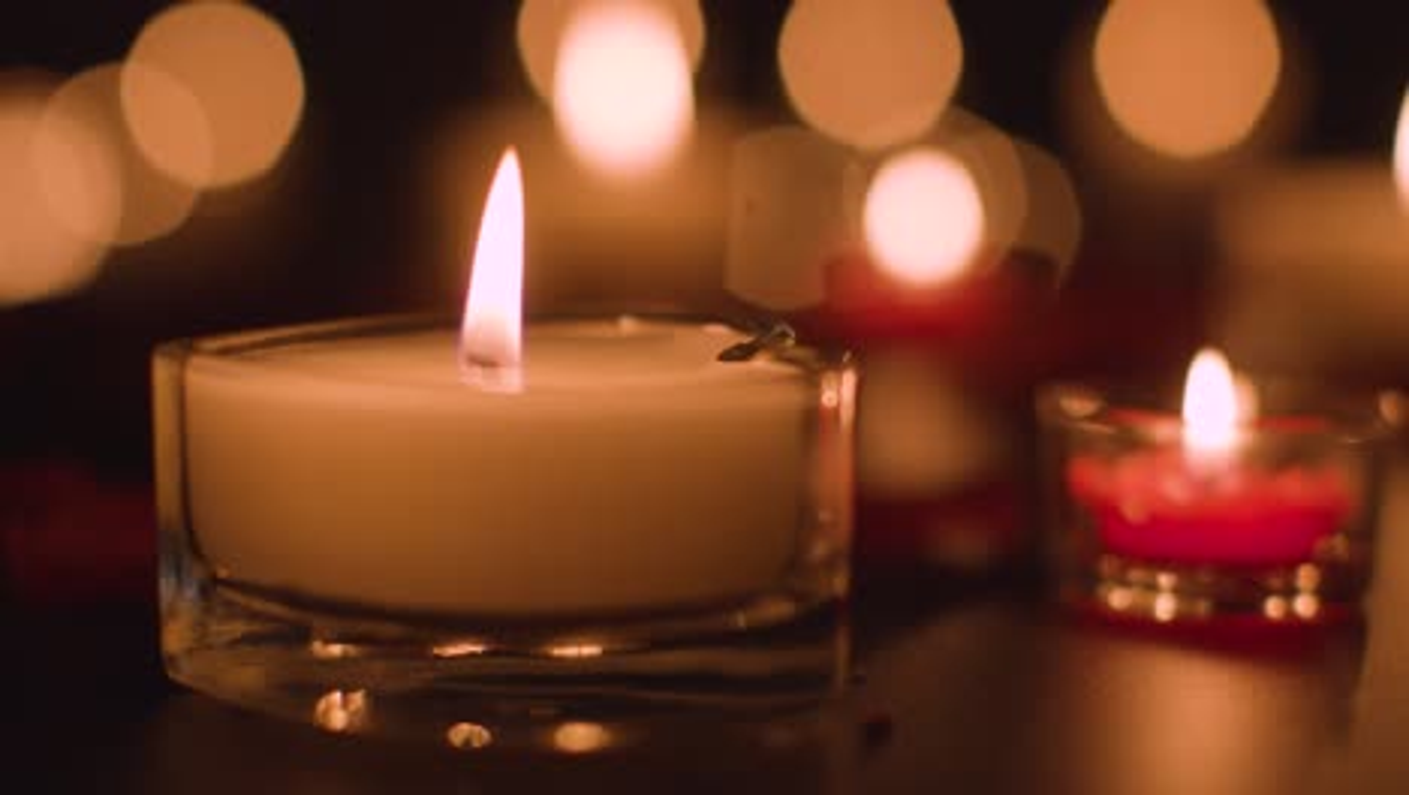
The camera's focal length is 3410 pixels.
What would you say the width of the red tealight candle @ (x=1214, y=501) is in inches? 1.8 inches
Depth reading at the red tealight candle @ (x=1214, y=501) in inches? 19.1 inches
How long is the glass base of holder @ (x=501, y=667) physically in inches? 3.1 inches
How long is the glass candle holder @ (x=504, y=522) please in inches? 3.1 inches
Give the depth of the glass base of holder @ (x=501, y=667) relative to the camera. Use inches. 15.3 inches
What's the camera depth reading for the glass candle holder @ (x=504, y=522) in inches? 15.2 inches
